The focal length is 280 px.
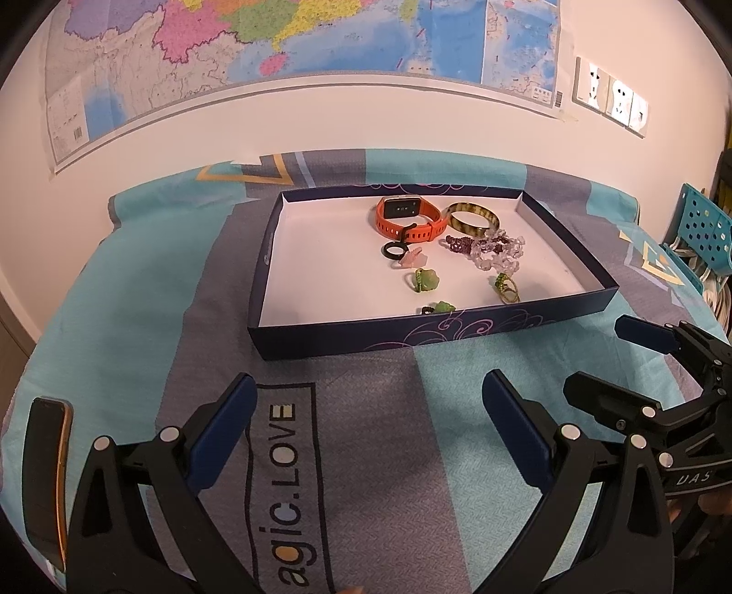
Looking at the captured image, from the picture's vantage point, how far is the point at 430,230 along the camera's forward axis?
9.76 inches

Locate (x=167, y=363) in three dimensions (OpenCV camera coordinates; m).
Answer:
(-0.140, 0.048, 0.156)

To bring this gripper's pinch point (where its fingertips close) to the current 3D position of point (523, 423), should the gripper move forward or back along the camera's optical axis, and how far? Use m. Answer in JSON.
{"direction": "back", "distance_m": 0.061}

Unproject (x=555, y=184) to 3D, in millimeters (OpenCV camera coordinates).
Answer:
(318, -188, 374)

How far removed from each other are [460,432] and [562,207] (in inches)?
18.00

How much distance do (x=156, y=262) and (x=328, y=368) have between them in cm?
23.1

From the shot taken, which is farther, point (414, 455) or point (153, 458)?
point (414, 455)

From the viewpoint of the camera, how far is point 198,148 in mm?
310

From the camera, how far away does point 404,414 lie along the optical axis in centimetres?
14.4

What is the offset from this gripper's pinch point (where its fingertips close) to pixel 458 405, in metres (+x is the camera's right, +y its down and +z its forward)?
(0.052, 0.029, 0.016)

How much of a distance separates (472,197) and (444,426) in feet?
0.87

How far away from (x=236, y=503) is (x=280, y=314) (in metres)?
0.13

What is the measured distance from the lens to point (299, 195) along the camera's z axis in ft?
0.91

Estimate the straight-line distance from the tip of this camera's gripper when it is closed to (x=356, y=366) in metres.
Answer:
0.04

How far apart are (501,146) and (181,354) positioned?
469mm

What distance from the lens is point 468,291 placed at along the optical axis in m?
0.21

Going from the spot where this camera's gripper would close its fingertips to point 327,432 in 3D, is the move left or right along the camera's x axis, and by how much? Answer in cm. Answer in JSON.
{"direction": "left", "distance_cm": 2.1}

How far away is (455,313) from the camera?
157 millimetres

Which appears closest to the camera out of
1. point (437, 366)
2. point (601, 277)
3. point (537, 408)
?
point (537, 408)

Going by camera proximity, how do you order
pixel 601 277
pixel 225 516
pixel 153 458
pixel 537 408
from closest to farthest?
pixel 153 458 < pixel 537 408 < pixel 225 516 < pixel 601 277

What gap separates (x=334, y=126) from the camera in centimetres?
32.3

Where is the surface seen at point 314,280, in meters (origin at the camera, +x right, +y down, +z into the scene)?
(-0.042, -0.011, 0.217)

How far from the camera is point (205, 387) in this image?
14.7 centimetres

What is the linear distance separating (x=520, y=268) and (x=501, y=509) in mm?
205

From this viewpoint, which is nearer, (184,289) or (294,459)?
(294,459)

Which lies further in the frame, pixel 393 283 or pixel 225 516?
pixel 393 283

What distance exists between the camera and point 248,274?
0.724 ft
